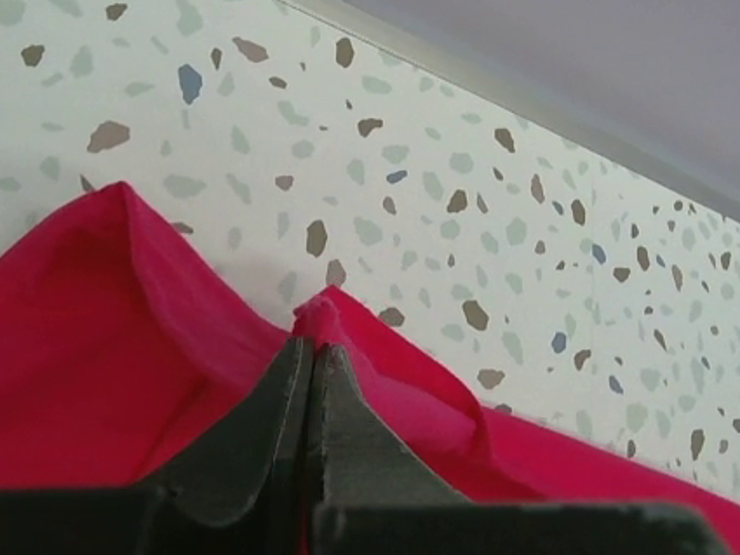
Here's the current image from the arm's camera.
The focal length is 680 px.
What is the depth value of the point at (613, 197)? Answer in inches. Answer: 20.0
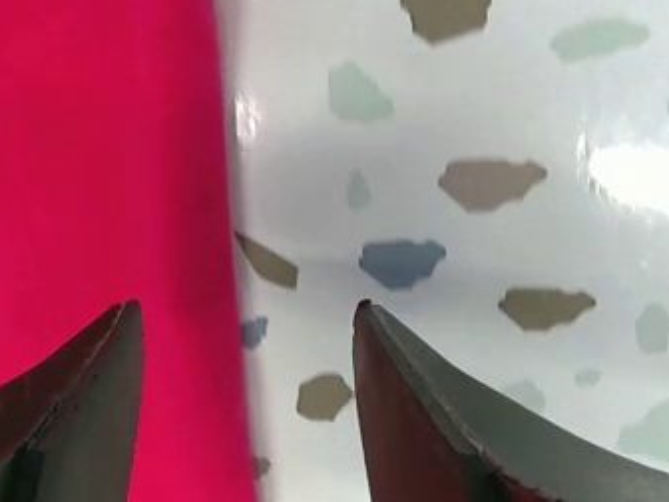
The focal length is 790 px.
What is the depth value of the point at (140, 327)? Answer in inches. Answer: 5.6
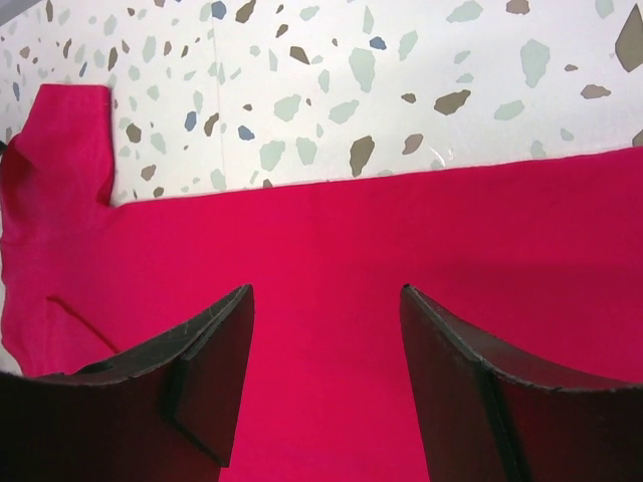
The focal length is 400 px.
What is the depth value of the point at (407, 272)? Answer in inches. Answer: 9.1
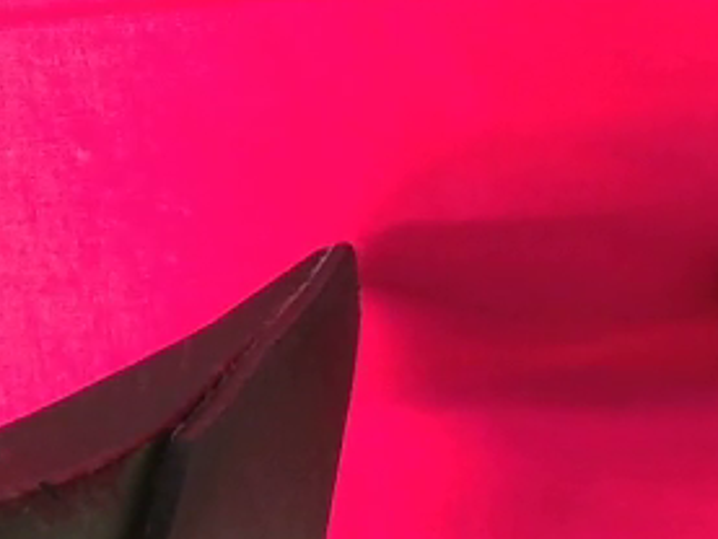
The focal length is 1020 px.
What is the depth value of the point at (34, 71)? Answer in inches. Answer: 6.5
